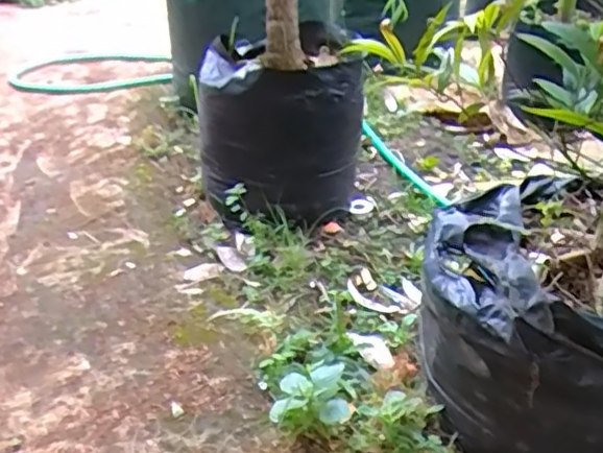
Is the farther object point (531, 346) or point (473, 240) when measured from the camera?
point (473, 240)

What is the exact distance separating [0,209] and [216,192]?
1.566 ft

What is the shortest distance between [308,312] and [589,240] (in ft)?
1.390

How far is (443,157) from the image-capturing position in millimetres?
1640

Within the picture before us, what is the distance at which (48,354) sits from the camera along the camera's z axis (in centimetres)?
92.4

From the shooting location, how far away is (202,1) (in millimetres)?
1746

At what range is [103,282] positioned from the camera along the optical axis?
1088 millimetres

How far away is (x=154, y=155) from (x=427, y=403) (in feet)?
3.462

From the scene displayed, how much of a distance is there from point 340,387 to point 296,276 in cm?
29.6

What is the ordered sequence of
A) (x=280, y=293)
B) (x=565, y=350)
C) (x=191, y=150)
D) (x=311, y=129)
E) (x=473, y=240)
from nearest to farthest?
(x=565, y=350) < (x=473, y=240) < (x=280, y=293) < (x=311, y=129) < (x=191, y=150)

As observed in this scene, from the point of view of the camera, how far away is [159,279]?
109.4 centimetres

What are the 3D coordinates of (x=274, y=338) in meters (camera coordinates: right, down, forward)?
(-0.038, 0.161, 0.924)

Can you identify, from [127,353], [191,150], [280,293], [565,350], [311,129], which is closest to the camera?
[565,350]

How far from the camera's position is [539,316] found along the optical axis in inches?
23.86

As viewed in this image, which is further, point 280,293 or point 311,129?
point 311,129

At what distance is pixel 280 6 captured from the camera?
1218mm

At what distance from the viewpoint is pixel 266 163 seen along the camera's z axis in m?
1.202

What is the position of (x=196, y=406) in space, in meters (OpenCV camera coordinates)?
(-0.136, 0.233, 0.834)

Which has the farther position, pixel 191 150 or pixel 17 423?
pixel 191 150

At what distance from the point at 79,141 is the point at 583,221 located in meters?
1.378

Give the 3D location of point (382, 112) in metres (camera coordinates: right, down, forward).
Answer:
(0.242, -0.341, 1.926)

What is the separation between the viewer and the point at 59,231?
49.22 inches

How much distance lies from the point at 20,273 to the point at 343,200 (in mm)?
632
